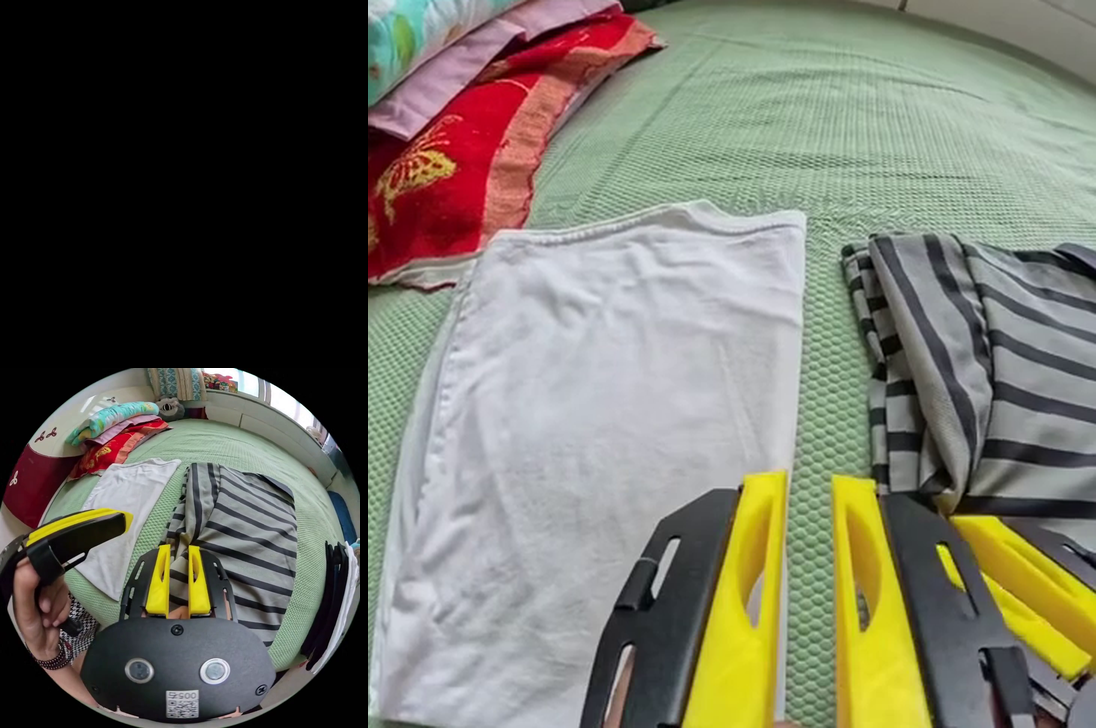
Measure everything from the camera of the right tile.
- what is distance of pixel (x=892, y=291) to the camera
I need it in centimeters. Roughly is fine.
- Looks like 31 centimeters.
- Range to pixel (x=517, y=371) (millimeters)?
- Its depth is about 318 millimeters.
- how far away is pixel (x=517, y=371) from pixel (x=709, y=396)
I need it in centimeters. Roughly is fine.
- Roughly 16 centimeters.
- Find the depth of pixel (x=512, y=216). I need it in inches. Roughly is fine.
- I'd say 18 inches.
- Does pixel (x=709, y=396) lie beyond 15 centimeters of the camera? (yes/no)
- yes
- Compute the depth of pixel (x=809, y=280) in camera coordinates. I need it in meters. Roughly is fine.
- Its depth is about 0.35 meters.
